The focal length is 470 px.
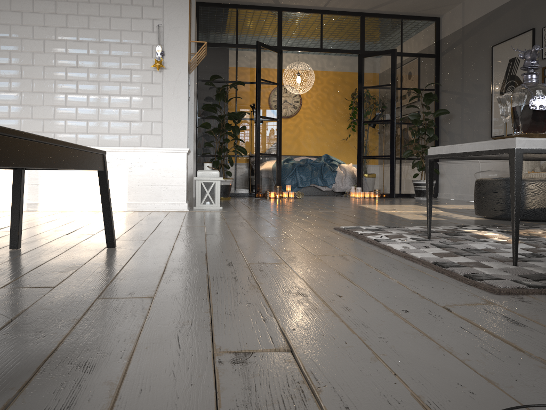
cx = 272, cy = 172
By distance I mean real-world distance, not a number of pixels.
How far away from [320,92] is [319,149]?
1243 mm

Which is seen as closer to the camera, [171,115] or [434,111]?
[171,115]

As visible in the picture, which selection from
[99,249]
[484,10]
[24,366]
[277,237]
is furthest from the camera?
[484,10]

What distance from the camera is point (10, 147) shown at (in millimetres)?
1102

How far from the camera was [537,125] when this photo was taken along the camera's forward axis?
6.25ft

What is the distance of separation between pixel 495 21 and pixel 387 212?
11.6 ft

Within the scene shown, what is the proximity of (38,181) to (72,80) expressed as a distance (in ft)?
3.18

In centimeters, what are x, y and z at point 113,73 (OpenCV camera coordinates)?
(-148, -91, 436)

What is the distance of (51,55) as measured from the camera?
4279mm

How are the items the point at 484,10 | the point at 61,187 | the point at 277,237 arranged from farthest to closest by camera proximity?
the point at 484,10 > the point at 61,187 > the point at 277,237

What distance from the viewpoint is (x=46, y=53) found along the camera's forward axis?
4275 millimetres

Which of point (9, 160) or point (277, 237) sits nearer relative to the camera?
point (9, 160)

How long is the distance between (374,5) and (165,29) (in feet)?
13.3

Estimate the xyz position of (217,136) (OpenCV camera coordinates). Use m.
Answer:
(-0.85, -0.56, 7.30)

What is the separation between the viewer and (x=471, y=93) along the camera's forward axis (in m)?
6.92

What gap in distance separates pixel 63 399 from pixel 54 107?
159 inches

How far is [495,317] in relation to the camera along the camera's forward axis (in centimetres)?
119

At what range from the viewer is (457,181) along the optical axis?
725 cm

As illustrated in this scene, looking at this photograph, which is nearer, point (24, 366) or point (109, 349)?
point (24, 366)

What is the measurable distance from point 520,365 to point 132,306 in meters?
0.93

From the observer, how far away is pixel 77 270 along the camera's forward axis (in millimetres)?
1717

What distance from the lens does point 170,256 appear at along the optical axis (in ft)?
6.63

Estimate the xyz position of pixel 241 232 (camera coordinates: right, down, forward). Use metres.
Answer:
(-0.20, 0.37, 2.91)
